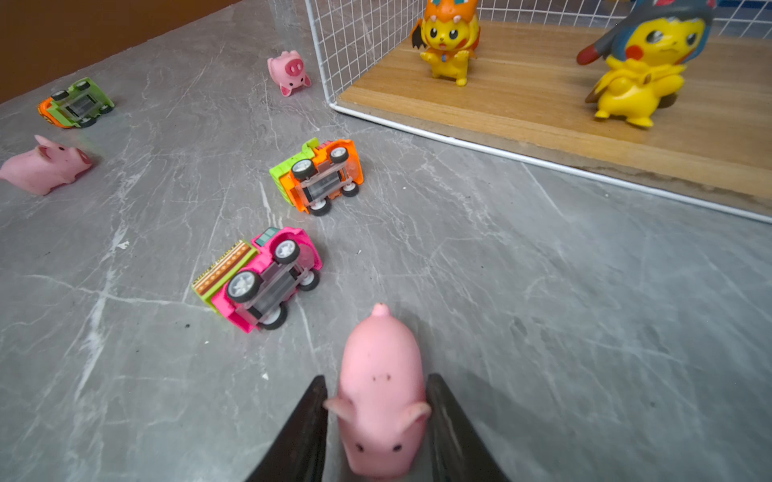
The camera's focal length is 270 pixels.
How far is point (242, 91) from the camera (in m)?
0.286
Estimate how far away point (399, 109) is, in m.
0.208
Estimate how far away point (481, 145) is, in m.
0.185
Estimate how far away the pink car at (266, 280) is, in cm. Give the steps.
True size ≈ 3.4 cm
Edge pixels: (235, 245), (286, 301)
Size in the image = √((286 - 235)² + (301 - 245)²) = 76 px
Distance = focal length × true size / size in the image = 270 × 3.4 / 76 = 12.1 cm
